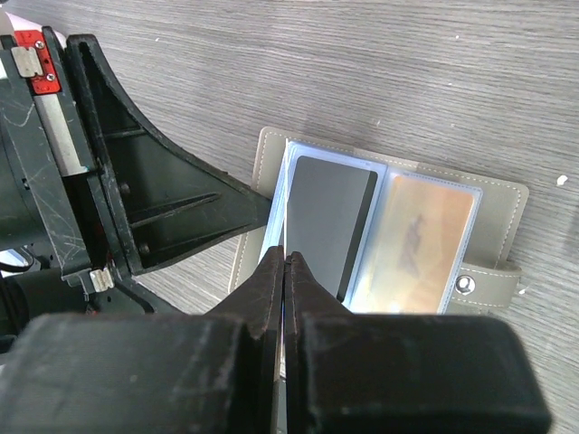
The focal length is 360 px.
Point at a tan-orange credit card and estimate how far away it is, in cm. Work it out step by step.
Pixel: (425, 223)
Edge pixels: (377, 238), (459, 261)
Apparent size = √((459 − 377)² + (261 − 238)²) = 85 px
True size ≈ 4.2 cm
Depth = focal length × true size / apparent size = 360 × 4.2 / 85 = 17.8 cm
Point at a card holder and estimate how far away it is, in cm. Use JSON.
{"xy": [487, 280], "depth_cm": 18.3}
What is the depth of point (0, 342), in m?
0.27
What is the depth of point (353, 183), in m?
0.20
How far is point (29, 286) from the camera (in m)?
0.31
